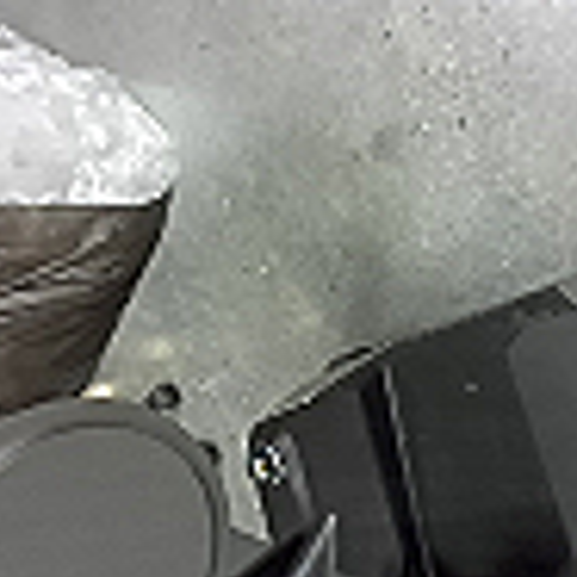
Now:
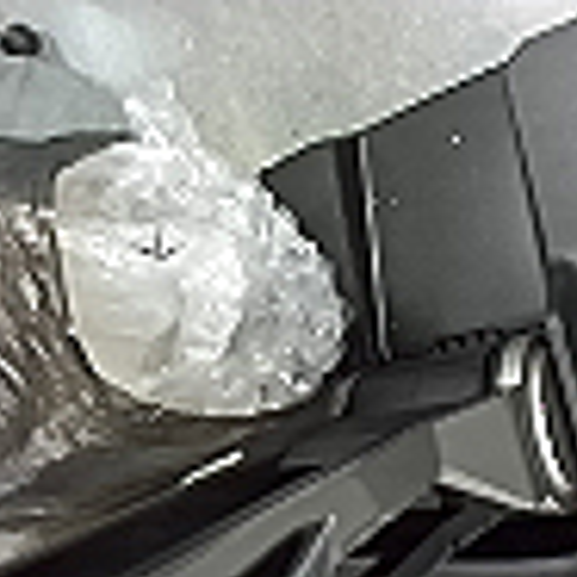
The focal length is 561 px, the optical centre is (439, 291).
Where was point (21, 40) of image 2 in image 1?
hidden
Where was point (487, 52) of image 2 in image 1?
[501, 220]
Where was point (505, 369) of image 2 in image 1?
out of view
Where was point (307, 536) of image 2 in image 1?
on the gripper
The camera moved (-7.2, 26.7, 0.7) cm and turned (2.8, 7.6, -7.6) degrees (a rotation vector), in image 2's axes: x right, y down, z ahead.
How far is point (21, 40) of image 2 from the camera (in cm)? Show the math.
Match in image 1: hidden, so can't triangulate
Depth ≈ 118.5 cm
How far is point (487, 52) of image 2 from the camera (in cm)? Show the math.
Match in image 1: (501, 220)
Lens distortion: small
With the camera's turn undone = (501, 220) rotated by (-2.8, -7.6, 7.6) degrees = (433, 252)
Parallax in y = 252 − 52 = 200 px
Pixels from centre = 252 − 291 = -39 px
Depth = (focal length × move down − pixels from centre × move ahead) / parallax = (561 × 26.7 − (-39) × 0.7) / 200 = (14978.7 − (-27.3)) / 200 = 15006 / 200 = 75.0 cm
